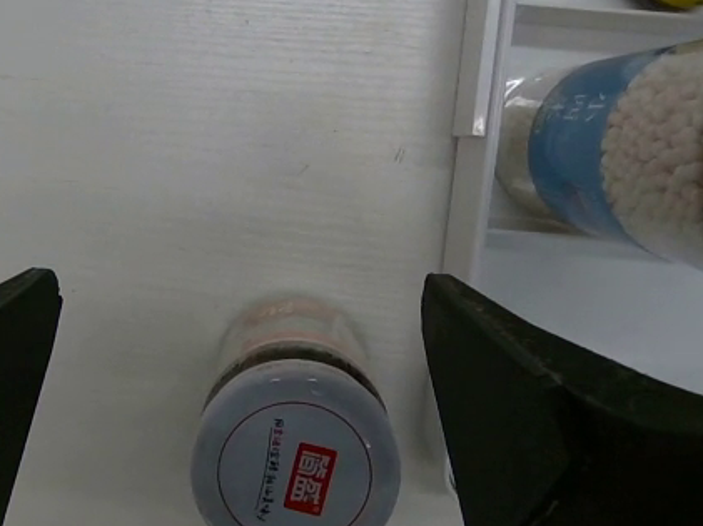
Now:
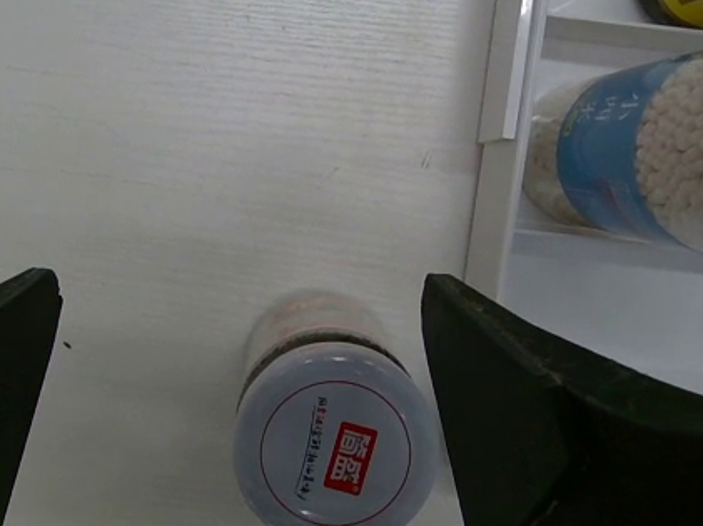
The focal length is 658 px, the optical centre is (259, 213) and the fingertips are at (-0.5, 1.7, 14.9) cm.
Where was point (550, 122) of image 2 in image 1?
[523, 116]
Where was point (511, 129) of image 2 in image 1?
[481, 126]
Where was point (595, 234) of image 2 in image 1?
[569, 232]
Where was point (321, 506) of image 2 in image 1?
out of view
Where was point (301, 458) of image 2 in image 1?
[259, 479]
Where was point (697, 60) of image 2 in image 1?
[664, 59]
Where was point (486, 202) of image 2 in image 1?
[460, 199]
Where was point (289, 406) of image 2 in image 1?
[246, 428]
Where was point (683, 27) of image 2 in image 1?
[663, 10]
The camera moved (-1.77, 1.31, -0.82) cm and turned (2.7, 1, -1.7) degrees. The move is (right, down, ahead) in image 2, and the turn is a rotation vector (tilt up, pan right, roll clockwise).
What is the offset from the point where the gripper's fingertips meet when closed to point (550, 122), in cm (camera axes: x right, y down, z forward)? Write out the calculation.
In image 1: (523, 116)
Lens distortion: small
Without the rotation = (523, 116) rotated by (-2.7, -1, 1.7) degrees = (511, 156)
Shift in x = 511 - 550 = -39 px
Pixels from centre = 511 - 259 = 252 px
Depth = (focal length * move right - pixels from centre * move ahead) / shift = (658 * (-1.77) - 252 * (-0.82)) / (-39) = (-1164.66 - (-206.64)) / (-39) = -958.02 / (-39) = 24.6 cm
Right of the camera = (x - centre x) * depth / focal length = (550 - 259) * 24.6 / 658 = 10.9 cm
Down from the camera = (y - centre y) * depth / focal length = (122 - 213) * 24.6 / 658 = -3.4 cm
From the fingertips = (right, down, depth) - fingertips = (10.9, -3.4, 24.6) - (-0.5, 1.7, 14.9) = (11.4, -5.1, 9.7) cm
Between the fingers? no
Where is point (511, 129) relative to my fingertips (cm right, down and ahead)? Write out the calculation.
In image 1: (481, 126)
Lens distortion: small
Without the rotation = (481, 126) rotated by (-2.7, -1, 1.7) degrees = (469, 164)
Shift in x = 469 - 511 = -42 px
Pixels from centre = 469 - 259 = 210 px
Depth = (focal length * move right - pixels from centre * move ahead) / shift = (658 * (-1.77) - 210 * (-0.82)) / (-42) = (-1164.66 - (-172.2)) / (-42) = -992.46 / (-42) = 23.6 cm
Right of the camera = (x - centre x) * depth / focal length = (511 - 259) * 23.6 / 658 = 9.0 cm
Down from the camera = (y - centre y) * depth / focal length = (129 - 213) * 23.6 / 658 = -3.0 cm
From the fingertips = (right, down, depth) - fingertips = (9.0, -3.0, 23.6) - (-0.5, 1.7, 14.9) = (9.5, -4.7, 8.7) cm
Between the fingers? no
